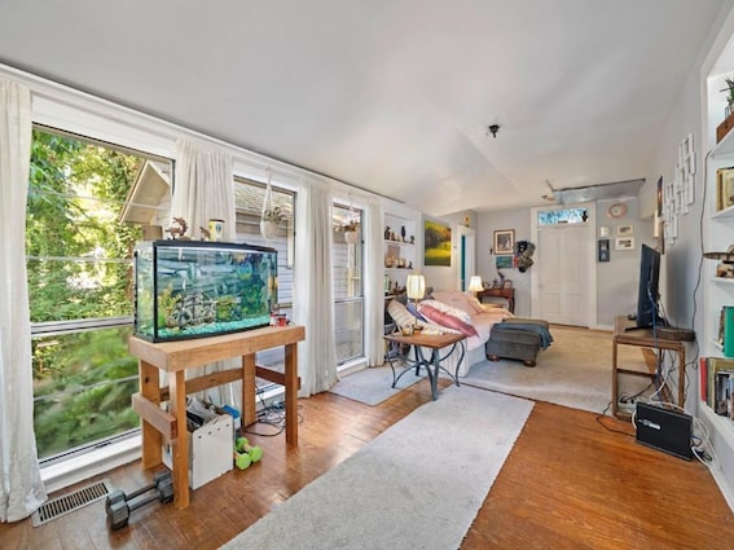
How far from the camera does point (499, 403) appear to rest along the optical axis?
2814 mm

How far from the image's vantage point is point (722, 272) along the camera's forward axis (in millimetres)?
1652

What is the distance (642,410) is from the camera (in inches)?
82.7

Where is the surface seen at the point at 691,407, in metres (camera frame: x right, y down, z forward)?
(2.39, 0.97, 2.18)

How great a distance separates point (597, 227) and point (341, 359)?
18.4ft

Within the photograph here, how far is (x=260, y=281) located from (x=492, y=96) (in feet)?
7.58

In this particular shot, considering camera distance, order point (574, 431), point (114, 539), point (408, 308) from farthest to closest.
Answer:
point (408, 308) → point (574, 431) → point (114, 539)

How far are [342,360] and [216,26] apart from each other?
335 cm

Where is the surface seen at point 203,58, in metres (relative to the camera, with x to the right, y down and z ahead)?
(-0.92, -1.23, 1.85)

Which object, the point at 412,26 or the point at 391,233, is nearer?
the point at 412,26

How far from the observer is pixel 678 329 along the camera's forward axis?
2.22 metres

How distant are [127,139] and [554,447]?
356cm

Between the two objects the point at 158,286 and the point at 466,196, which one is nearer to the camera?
the point at 158,286

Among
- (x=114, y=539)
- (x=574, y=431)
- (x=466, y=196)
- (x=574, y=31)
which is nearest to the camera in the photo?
(x=114, y=539)

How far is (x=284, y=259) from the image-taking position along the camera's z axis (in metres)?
3.42

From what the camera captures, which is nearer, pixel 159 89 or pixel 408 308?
pixel 159 89

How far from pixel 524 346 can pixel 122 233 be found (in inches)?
163

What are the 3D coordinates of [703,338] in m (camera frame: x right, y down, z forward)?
(2.21, 0.42, 1.95)

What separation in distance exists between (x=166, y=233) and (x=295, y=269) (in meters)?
1.20

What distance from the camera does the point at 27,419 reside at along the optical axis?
175 centimetres

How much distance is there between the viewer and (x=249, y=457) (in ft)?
6.82

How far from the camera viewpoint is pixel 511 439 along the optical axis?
222 cm

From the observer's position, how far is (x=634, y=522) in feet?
4.77
